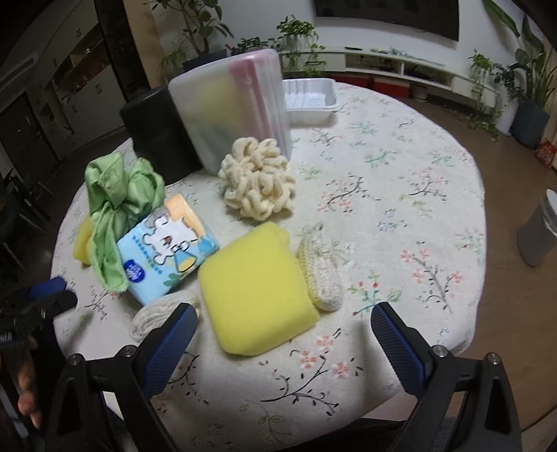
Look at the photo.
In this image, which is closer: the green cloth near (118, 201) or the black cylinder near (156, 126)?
Closer: the green cloth
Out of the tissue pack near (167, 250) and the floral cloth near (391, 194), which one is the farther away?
That's the floral cloth.
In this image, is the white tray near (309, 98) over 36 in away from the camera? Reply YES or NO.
NO
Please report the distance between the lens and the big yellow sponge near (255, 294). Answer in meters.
It's roughly 0.114 m from the lens.
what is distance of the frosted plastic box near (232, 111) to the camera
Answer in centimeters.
Close to 17.7 cm.
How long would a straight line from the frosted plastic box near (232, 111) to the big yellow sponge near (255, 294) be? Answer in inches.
The distance is about 6.1 in.
